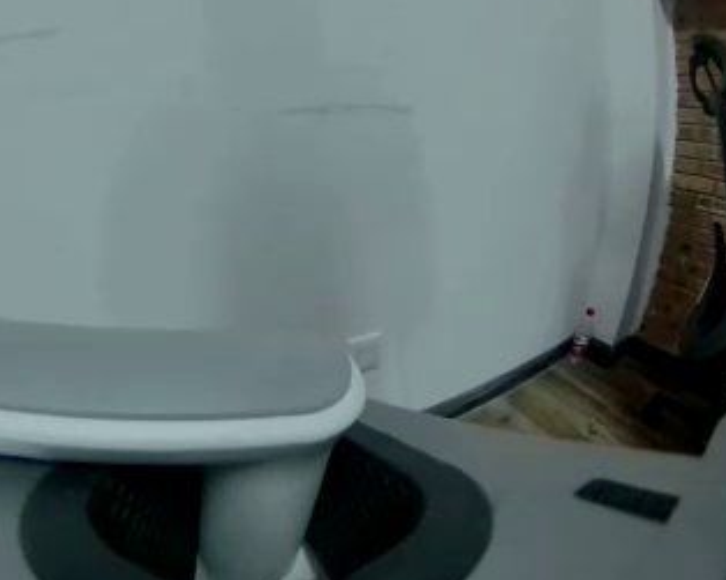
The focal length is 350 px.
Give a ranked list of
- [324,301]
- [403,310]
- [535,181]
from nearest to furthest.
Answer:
[324,301] → [403,310] → [535,181]

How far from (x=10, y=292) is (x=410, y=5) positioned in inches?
35.53

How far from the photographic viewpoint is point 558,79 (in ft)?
2.867

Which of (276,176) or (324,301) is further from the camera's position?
(324,301)

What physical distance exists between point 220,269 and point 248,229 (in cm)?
8.4

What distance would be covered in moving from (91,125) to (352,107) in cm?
44.4

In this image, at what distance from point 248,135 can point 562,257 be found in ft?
3.567

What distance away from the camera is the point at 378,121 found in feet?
2.019

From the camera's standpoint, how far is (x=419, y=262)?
80.4 centimetres

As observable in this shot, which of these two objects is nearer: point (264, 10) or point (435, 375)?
point (264, 10)

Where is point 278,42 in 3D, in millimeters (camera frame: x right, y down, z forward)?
(-113, -395, 461)

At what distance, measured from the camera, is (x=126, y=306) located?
1.629 ft

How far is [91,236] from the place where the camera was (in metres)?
0.422

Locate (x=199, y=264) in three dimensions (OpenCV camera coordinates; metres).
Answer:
(-0.268, -0.037, 0.539)

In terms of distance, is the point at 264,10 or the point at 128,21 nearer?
the point at 128,21

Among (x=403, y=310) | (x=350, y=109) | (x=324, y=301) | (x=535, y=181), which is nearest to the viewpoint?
(x=350, y=109)

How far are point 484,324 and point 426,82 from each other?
2.202ft

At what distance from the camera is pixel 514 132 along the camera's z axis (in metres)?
0.832

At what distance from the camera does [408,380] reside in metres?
0.952

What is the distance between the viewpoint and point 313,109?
0.539 meters

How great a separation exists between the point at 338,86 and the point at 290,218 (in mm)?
250

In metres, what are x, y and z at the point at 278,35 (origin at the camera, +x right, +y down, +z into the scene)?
(-0.112, -0.406, 0.457)

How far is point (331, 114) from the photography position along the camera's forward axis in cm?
56.0
